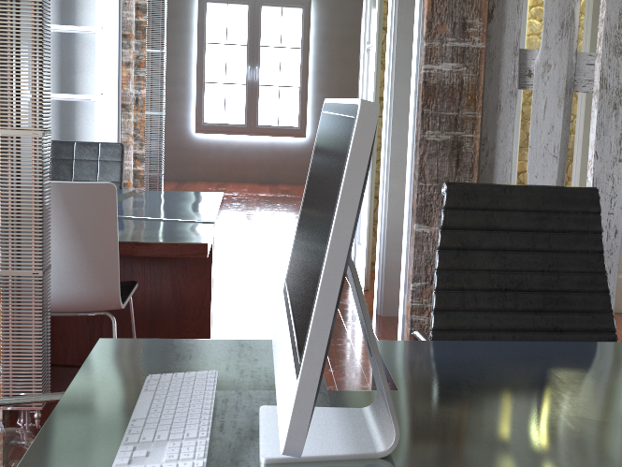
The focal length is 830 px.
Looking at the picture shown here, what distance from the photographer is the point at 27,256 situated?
240 cm

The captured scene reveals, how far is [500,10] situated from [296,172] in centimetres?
984

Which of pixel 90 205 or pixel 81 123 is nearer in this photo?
pixel 90 205

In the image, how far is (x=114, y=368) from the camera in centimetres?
148

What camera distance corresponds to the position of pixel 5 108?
2328 millimetres

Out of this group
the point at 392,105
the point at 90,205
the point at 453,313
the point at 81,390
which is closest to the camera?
the point at 81,390

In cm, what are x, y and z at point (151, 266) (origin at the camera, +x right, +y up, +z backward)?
(-69, -14, -366)

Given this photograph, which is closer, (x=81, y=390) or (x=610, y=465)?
(x=610, y=465)

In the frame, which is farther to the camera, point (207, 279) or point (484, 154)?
point (207, 279)

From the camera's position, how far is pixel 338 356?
402 centimetres

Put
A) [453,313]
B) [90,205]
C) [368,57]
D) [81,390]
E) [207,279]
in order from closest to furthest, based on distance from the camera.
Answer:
[81,390] → [453,313] → [90,205] → [207,279] → [368,57]

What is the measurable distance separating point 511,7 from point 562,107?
1.09 ft

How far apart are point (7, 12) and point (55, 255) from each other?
2.79 ft

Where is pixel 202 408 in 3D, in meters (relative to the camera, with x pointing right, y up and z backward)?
(-0.16, -0.26, -1.27)

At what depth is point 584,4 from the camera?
584 centimetres

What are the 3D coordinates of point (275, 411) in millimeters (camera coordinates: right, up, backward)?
(-53, -270, -1279)

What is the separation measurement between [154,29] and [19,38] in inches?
123

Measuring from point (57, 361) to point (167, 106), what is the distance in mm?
8502

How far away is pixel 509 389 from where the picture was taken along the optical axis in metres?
1.42

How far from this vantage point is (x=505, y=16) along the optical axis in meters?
2.35

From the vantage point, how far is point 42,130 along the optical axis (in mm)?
2425

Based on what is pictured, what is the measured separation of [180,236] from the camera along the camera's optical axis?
3315 millimetres

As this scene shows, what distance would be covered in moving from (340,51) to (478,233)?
10.2 metres
